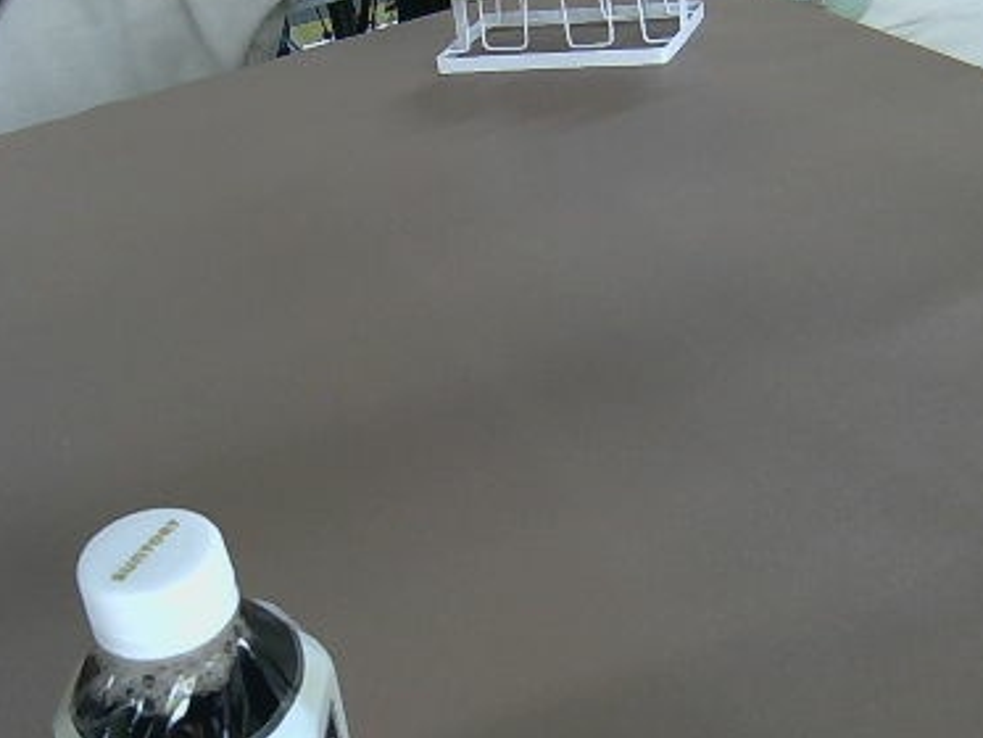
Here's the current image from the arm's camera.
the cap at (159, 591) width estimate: 3 centimeters.
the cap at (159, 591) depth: 24 centimeters.
